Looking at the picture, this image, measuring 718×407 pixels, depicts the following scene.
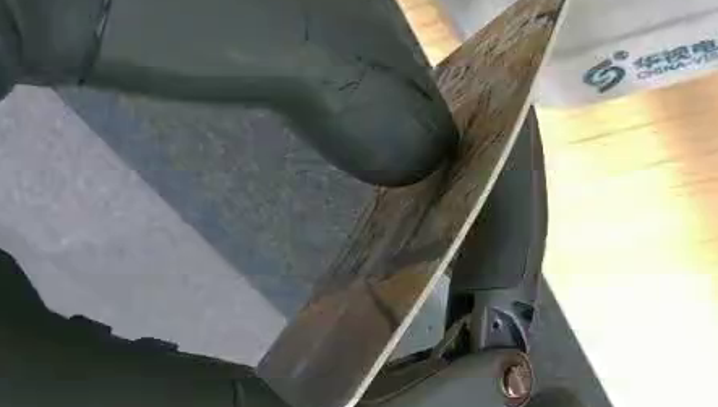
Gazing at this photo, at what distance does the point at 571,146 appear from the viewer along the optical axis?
0.711 ft

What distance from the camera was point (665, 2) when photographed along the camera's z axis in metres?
0.15

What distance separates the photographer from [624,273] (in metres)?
0.25

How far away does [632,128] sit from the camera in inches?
8.11

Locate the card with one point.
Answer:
[431, 205]

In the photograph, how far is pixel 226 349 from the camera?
194.8 cm

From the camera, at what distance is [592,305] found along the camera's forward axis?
0.27 metres

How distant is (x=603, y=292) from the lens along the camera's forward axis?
10.21 inches
